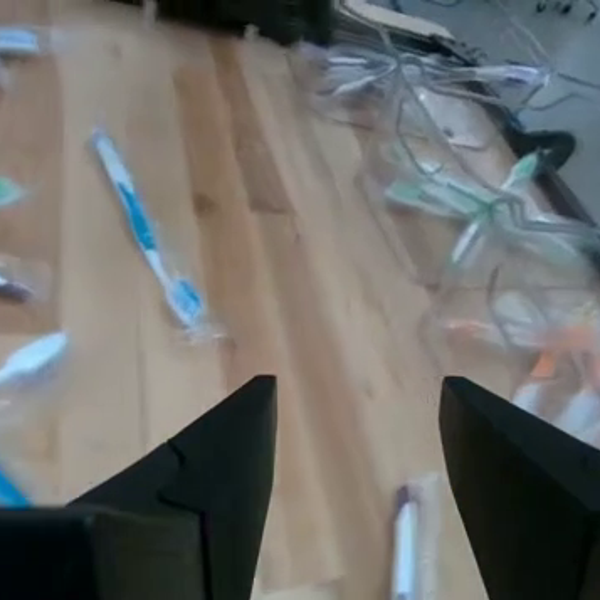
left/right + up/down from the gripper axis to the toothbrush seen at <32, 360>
left 14.5cm, down 6.4cm
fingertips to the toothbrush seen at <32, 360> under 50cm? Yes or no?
yes
